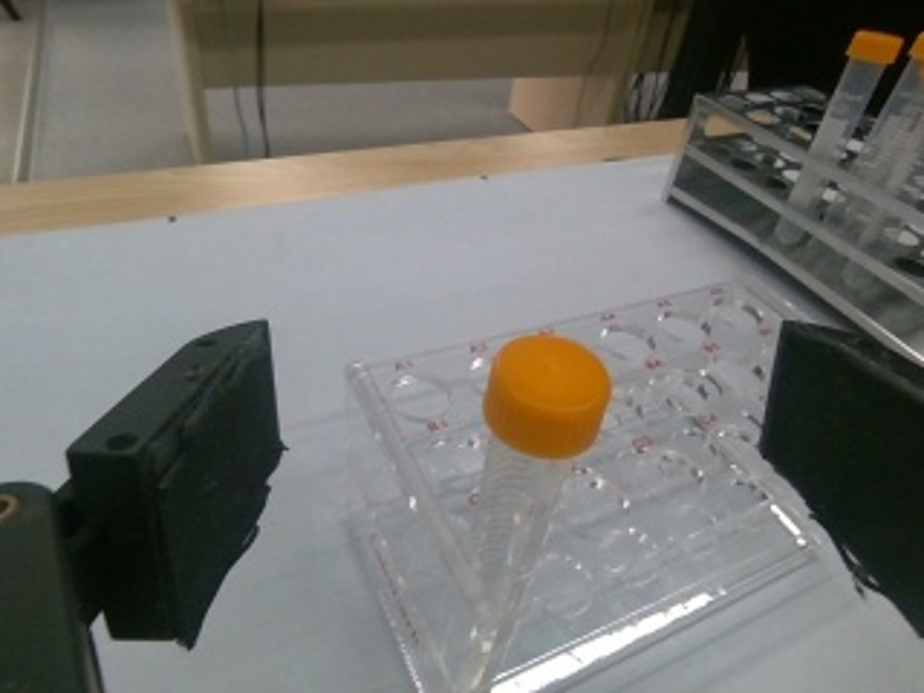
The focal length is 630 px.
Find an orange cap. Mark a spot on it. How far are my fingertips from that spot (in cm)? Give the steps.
Where the fingertips would meet: at (511, 357), depth ≈ 11.2 cm
Orange cap: at (547, 388), depth ≈ 10.5 cm
Forward = object depth - fingertip depth = 10.5 - 11.2 = -0.7 cm
Right of the fingertips ≈ 0.5 cm
Down from the fingertips ≈ 0.5 cm
Distance = sqrt(forward^2 + right^2 + down^2) = sqrt((-0.7)^2 + 0.5^2 + 0.5^2) = 1.0 cm
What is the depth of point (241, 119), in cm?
148.2
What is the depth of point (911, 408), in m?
0.07
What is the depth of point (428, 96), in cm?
240.8
